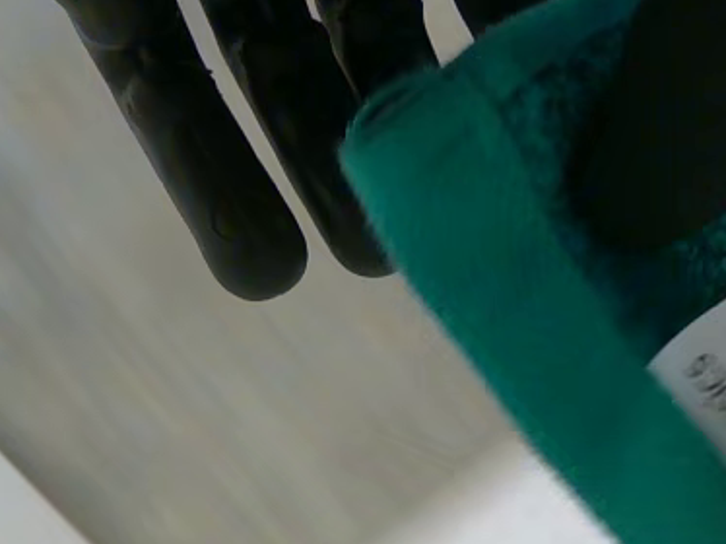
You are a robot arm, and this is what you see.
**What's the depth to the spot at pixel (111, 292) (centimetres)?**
About 55.8 centimetres

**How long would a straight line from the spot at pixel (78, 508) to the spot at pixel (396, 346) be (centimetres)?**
About 25.8 centimetres

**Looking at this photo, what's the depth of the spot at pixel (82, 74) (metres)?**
About 0.537 metres

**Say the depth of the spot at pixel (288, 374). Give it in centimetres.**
About 57.6 centimetres

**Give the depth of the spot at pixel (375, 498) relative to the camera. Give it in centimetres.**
About 59.5 centimetres

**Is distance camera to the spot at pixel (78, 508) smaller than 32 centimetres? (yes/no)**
No

